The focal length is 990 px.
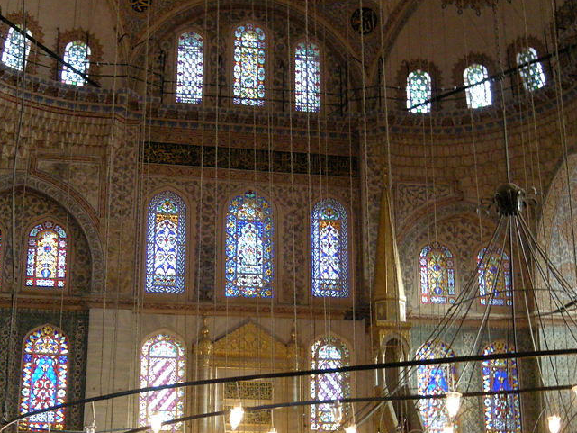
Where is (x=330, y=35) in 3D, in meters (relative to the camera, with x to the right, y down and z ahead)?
(0.82, -3.50, 19.26)

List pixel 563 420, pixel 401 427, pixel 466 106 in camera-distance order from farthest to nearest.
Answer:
pixel 466 106, pixel 563 420, pixel 401 427

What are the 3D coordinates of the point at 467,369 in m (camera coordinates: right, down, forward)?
(3.22, 2.75, 17.59)

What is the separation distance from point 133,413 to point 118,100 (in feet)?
18.0

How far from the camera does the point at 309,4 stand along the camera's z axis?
761 inches

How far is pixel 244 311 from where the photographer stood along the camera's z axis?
685 inches

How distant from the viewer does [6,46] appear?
17.2 m

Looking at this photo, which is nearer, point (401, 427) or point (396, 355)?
point (401, 427)

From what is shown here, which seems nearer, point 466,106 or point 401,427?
point 401,427

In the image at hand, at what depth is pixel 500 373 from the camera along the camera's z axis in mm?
17773

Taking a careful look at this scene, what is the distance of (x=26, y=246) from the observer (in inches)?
675

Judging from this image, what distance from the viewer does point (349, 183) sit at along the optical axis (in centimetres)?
1839

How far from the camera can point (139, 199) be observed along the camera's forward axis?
1743 centimetres

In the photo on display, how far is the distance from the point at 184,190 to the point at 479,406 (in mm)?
6578

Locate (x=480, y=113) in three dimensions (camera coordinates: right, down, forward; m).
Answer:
(3.50, -1.87, 18.07)

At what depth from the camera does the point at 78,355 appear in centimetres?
1666

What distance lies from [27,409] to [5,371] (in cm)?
73

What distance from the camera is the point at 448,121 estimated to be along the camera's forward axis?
1824 cm

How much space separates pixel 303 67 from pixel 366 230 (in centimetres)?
365

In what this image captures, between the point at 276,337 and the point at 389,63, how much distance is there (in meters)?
5.76

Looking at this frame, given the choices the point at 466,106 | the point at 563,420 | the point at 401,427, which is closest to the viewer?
the point at 401,427

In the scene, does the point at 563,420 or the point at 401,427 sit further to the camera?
the point at 563,420

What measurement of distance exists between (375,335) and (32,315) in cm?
584
